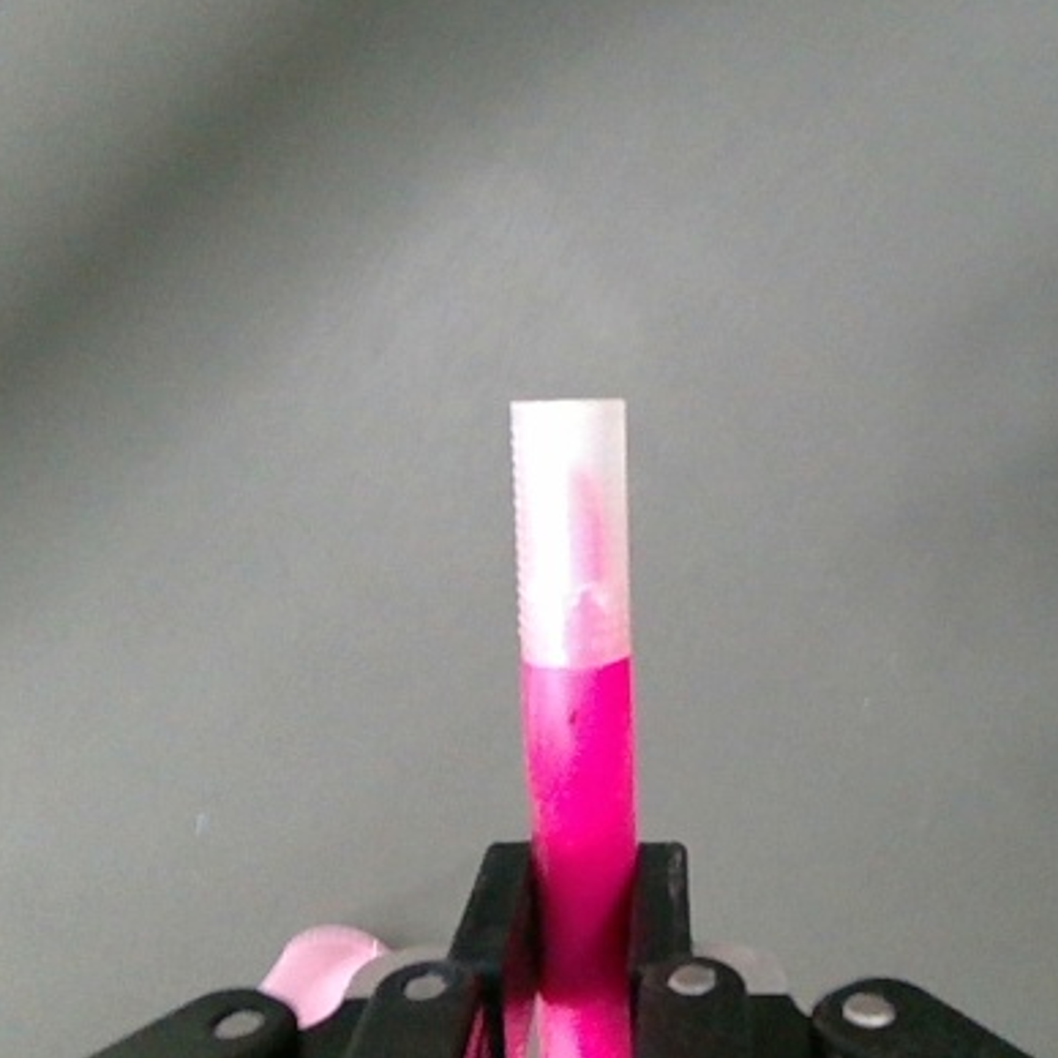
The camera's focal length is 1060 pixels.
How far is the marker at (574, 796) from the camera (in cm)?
15.0
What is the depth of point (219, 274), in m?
0.509
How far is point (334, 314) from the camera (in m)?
0.507
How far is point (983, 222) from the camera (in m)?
0.454
